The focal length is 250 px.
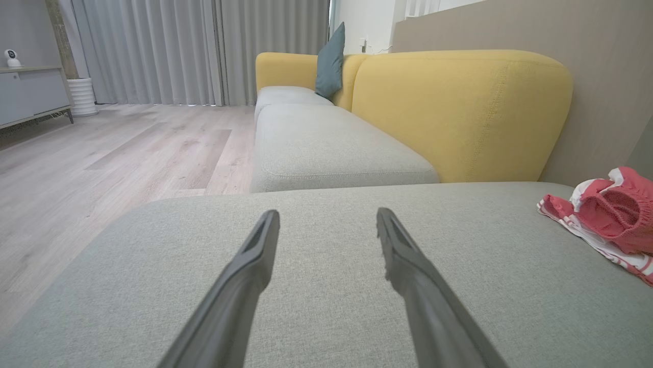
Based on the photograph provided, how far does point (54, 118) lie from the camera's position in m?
2.317

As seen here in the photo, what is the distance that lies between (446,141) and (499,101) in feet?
0.602

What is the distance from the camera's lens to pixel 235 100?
11.318 feet

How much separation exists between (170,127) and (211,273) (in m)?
2.493

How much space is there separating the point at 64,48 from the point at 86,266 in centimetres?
331.3

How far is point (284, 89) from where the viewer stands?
2.179 m

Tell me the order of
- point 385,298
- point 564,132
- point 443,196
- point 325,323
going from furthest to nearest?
point 564,132 → point 443,196 → point 385,298 → point 325,323

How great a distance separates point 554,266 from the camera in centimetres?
32.2

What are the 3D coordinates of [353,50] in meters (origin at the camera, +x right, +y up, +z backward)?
(0.267, 1.442, -2.460)

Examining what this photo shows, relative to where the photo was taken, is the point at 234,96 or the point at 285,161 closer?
the point at 285,161

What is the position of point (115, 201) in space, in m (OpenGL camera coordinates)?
(-0.964, -0.028, -1.106)

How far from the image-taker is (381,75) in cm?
123.4

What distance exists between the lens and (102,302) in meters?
0.253

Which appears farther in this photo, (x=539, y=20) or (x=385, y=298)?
(x=539, y=20)

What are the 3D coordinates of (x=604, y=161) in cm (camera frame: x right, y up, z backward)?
(75.5, 9.2, -63.7)

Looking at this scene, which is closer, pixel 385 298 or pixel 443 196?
pixel 385 298

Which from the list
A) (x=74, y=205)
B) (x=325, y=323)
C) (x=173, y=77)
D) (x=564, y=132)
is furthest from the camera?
(x=173, y=77)

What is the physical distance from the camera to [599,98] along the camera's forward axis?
63.9 centimetres

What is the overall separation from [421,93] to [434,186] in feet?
1.703

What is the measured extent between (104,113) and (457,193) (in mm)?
3580

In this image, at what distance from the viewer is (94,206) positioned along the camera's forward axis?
1.052m

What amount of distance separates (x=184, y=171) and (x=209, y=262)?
52.38 inches

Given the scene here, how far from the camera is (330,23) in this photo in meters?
3.231
